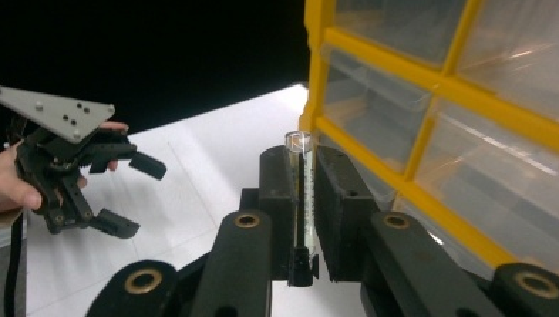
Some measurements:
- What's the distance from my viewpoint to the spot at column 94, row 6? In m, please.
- 0.857m
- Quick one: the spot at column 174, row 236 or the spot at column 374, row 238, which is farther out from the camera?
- the spot at column 174, row 236
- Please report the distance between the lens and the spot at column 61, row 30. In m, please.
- 0.840m
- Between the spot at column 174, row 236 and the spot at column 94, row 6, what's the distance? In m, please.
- 0.824m
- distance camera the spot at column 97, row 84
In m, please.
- 0.968m
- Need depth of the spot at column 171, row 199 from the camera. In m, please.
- 0.405m
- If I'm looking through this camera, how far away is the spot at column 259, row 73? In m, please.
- 1.298m
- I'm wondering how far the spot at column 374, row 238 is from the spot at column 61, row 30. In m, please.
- 1.063m
